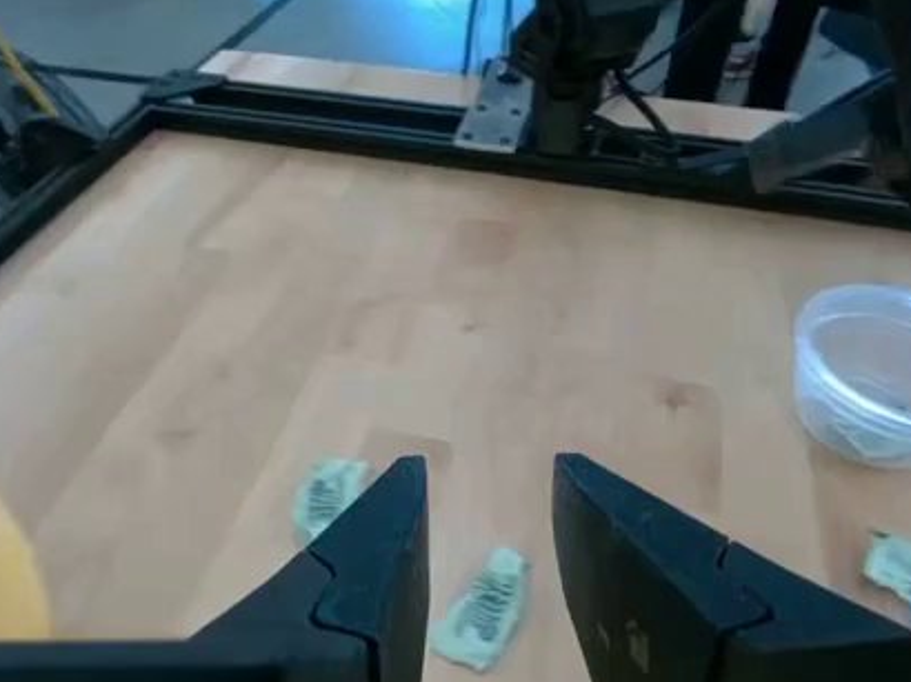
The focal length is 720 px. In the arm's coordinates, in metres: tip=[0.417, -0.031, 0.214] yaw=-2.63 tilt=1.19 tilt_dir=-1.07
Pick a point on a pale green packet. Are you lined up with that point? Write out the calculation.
Pale green packet: pixel (472, 634)
Where the gripper would land if it went straight down: below the picture
Gap right in the picture ≈ 0.020 m
Gap up in the picture ≈ 0.083 m
Picture right, in the arm's axes = (cos(yaw), sin(yaw)) = (cos(-2.63), sin(-2.63)) = (-0.872, -0.490)
Picture up, in the arm's axes = (-sin(yaw), cos(yaw)) = (0.490, -0.872)
Move = gap right × picture right + gap up × picture up = 0.020 × (-0.872, -0.490) + 0.083 × (0.490, -0.872) = (0.023, -0.082) m
Target = tip + move = (0.417, -0.031) + (0.023, -0.082) = (0.440, -0.113) m
Distance to move = √(0.023² + (-0.082)²) = 0.085 m
Lined up (within 0.02 m)? 0.085 ≥ 0.02, so no
